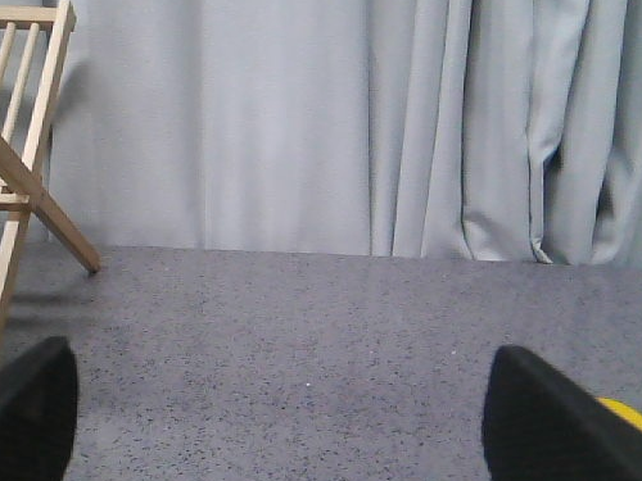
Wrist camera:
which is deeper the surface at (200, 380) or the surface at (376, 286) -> The surface at (376, 286).
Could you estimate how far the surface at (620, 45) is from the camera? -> Around 64.1 centimeters.
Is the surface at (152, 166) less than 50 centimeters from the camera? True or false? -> False.
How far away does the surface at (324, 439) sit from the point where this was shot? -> Around 45.5 centimeters.
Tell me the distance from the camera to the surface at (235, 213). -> Around 72.8 centimeters.
